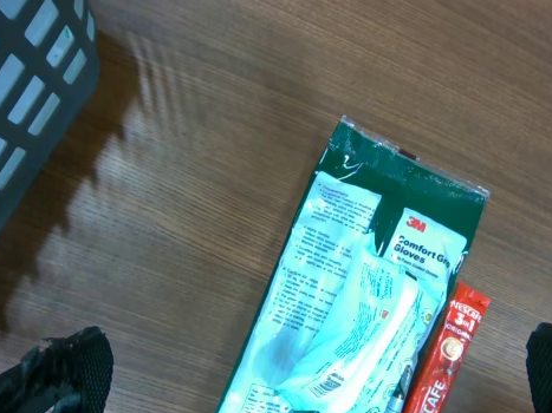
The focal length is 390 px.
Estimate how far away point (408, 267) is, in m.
0.292
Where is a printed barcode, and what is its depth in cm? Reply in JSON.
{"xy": [333, 381], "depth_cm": 24.0}
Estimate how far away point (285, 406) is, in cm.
26.0
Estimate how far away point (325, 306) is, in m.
0.272
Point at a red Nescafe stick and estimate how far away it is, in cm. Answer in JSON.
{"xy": [471, 302], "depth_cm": 30.5}
